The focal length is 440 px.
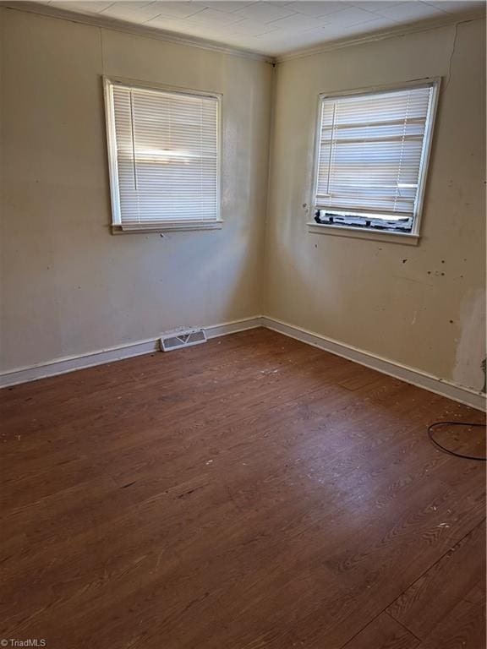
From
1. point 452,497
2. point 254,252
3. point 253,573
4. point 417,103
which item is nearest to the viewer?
point 253,573

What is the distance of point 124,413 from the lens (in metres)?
2.95

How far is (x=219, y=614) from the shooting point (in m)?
1.62

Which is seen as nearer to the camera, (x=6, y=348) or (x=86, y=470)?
(x=86, y=470)

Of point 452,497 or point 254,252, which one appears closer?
point 452,497

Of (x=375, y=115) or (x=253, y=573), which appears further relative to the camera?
(x=375, y=115)

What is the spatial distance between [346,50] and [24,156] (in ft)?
8.32

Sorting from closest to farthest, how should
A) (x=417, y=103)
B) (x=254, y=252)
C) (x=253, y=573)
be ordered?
(x=253, y=573), (x=417, y=103), (x=254, y=252)

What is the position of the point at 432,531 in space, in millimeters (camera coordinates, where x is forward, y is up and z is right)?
(2031, -951, 869)

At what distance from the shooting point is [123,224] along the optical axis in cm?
349

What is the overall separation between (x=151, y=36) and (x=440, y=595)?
12.6ft

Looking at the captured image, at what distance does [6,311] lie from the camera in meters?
3.12

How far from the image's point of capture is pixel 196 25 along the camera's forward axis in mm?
3111

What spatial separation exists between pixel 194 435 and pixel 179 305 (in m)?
1.61

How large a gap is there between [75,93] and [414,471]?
3.27m

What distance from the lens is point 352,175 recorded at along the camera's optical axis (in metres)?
3.58

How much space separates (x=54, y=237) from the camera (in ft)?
10.5

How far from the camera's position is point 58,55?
2.94 metres

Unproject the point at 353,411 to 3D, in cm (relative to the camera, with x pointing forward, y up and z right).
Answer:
(306, -60, 76)

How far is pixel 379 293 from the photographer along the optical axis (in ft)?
11.8

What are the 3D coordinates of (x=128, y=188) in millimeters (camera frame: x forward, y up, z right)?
(3455, 1068, -903)

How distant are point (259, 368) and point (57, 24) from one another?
2.82 m

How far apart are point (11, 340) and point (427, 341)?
3071 mm
